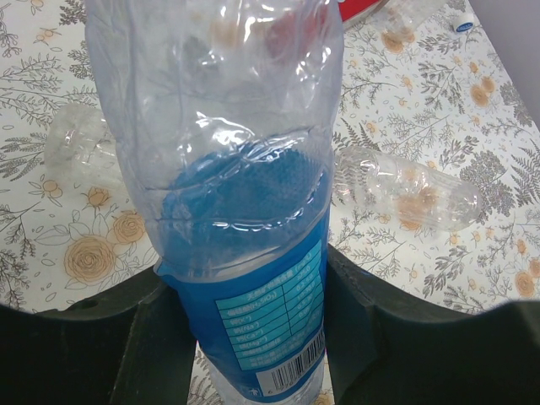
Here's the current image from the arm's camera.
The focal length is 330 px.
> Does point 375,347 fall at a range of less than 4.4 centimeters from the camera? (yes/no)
no
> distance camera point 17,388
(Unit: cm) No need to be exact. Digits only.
4
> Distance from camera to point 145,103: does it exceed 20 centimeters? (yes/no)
no
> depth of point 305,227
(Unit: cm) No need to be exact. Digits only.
9
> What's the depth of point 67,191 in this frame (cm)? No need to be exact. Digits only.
28
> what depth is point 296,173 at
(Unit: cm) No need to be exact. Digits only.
9
